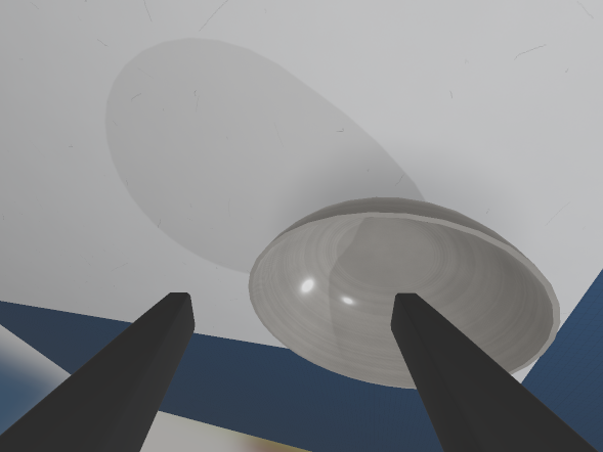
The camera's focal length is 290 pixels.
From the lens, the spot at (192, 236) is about 296 mm away.
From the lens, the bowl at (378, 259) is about 249 mm away.
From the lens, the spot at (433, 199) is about 204 mm away.
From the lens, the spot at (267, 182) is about 229 mm away.
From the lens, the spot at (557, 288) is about 229 mm away.
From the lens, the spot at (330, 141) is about 194 mm away.
